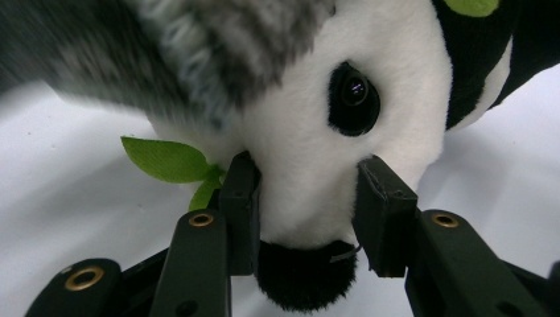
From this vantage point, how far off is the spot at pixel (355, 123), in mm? 92
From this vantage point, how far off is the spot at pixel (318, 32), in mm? 93
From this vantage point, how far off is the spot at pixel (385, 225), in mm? 75
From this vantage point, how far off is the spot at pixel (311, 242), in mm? 100
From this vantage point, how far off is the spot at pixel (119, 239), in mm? 133
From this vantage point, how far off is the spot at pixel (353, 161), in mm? 93
